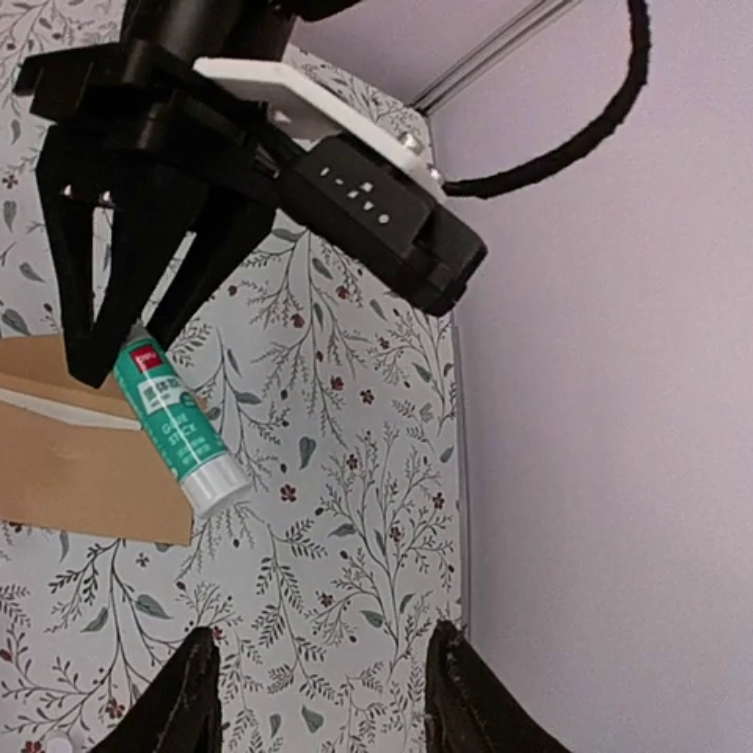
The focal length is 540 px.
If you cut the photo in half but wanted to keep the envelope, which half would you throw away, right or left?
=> Right.
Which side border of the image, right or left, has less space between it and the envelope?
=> Left.
